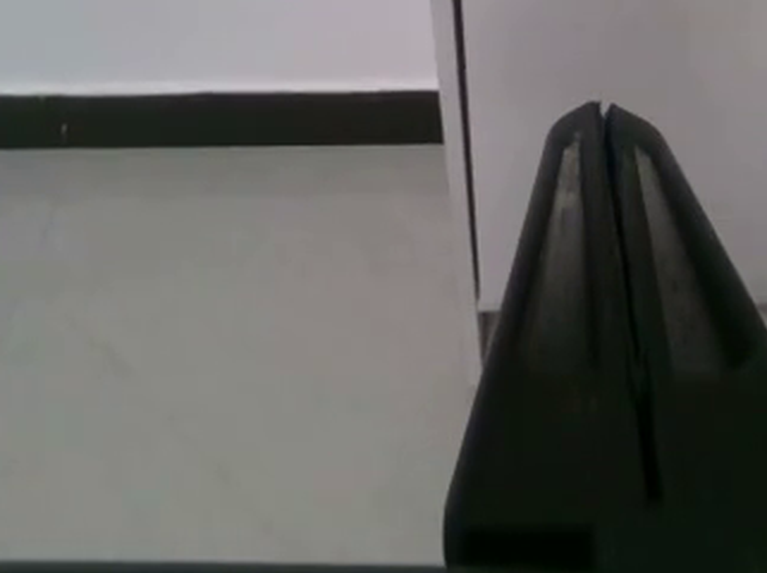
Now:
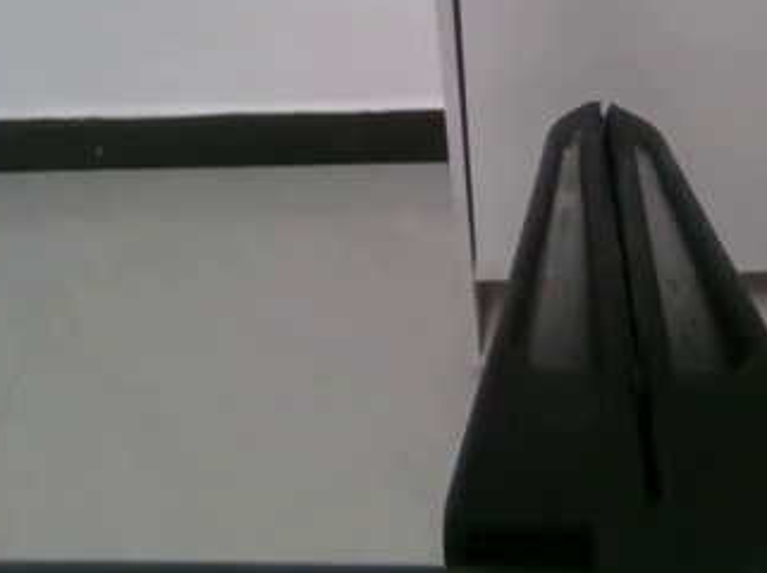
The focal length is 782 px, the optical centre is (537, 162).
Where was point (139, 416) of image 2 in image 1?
[111, 435]
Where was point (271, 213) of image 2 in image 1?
[255, 202]
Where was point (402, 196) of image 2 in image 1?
[400, 185]
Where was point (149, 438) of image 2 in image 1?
[122, 460]
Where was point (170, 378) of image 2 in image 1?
[145, 392]
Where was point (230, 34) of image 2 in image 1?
[204, 7]
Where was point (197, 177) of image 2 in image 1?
[174, 158]
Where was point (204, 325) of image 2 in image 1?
[182, 332]
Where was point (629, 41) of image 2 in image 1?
[672, 79]
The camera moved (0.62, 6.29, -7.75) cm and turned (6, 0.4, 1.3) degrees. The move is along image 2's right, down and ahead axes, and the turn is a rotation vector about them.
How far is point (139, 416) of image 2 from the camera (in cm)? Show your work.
Match in image 1: (111, 435)
Lens distortion: small
Corrected for the turn = (111, 435) rotated by (-6, -0.4, -1.3) degrees = (92, 542)
Parallax in y = 542 - 416 = 126 px
Pixels from centre = 542 - 162 = 380 px
Depth = (focal length × move down - pixels from centre × move ahead) / parallax = (782 × 6.29 - 380 × (-7.75)) / 126 = (4918.78 - (-2945)) / 126 = 7863.78 / 126 = 62.4 cm
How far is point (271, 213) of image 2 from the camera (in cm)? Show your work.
Match in image 1: (255, 202)
Lens distortion: small
Corrected for the turn = (255, 202) rotated by (-6, -0.4, -1.3) degrees = (247, 292)
Parallax in y = 292 - 213 = 79 px
Pixels from centre = 292 - 162 = 130 px
Depth = (focal length × move down - pixels from centre × move ahead) / parallax = (782 × 6.29 - 130 × (-7.75)) / 79 = (4918.78 - (-1007.5)) / 79 = 5926.28 / 79 = 75.0 cm
